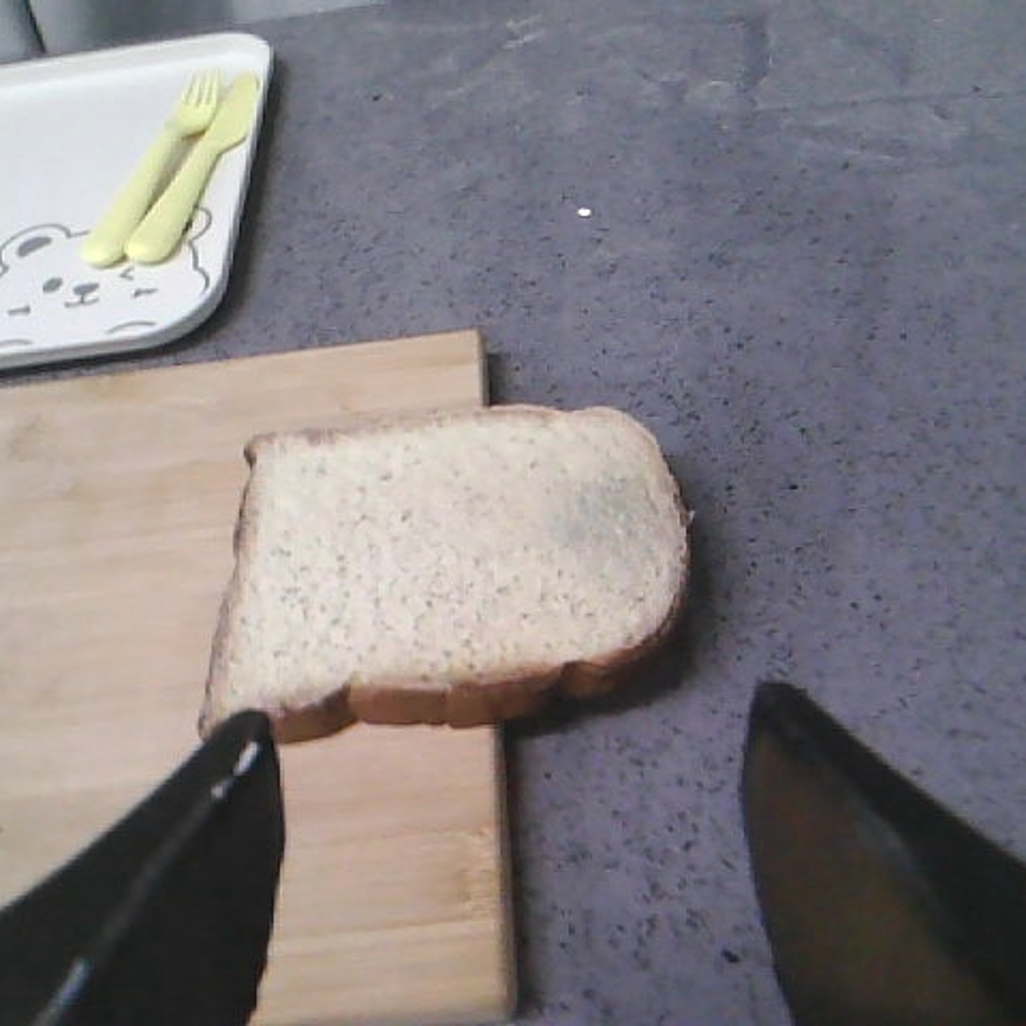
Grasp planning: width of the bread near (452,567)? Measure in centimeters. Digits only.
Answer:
13.5
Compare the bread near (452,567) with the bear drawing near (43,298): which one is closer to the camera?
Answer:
bread
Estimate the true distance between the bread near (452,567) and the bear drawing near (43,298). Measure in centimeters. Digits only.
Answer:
28.1
